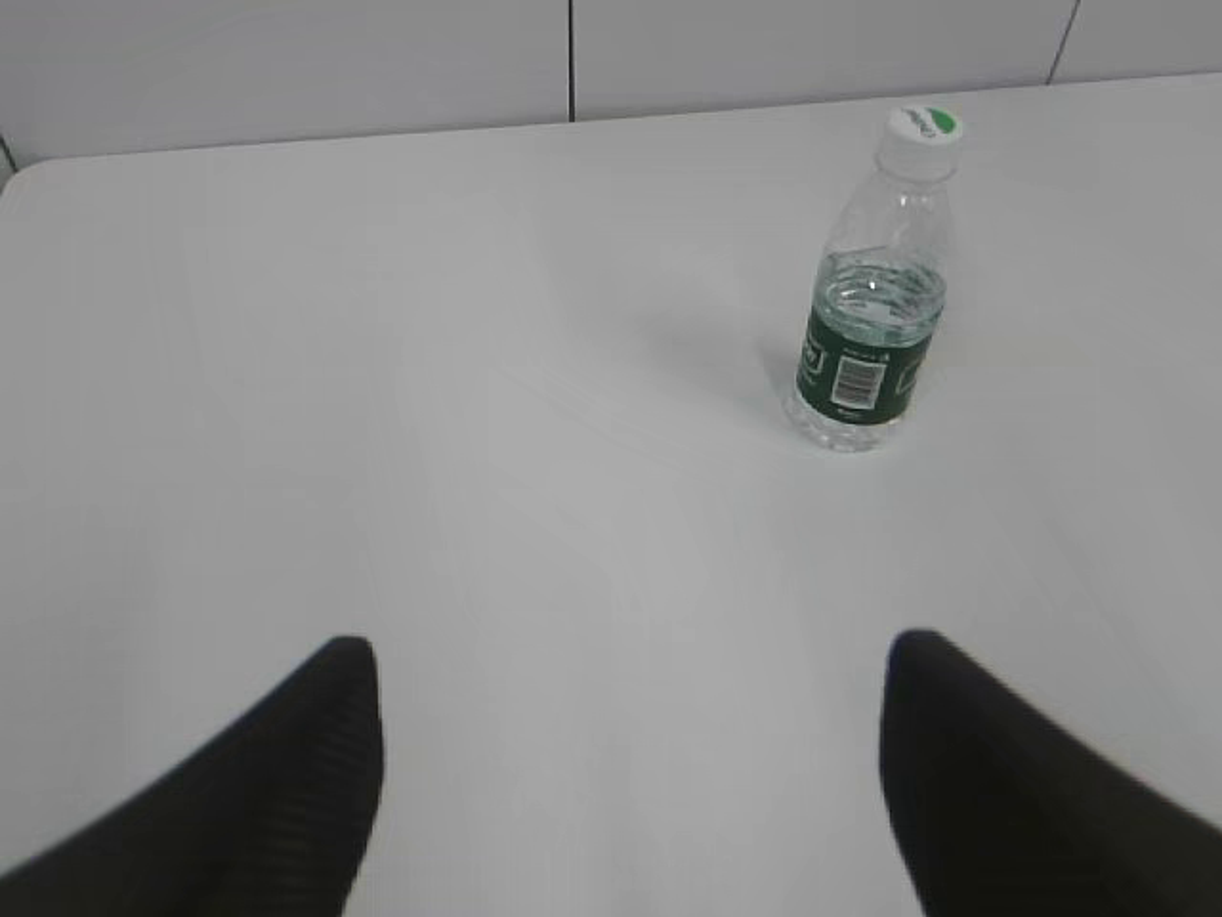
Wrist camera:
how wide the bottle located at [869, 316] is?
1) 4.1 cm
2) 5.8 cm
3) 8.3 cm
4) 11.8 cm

2

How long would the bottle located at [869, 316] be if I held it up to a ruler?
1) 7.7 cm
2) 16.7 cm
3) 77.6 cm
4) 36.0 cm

2

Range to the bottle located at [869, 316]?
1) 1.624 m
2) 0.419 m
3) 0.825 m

2

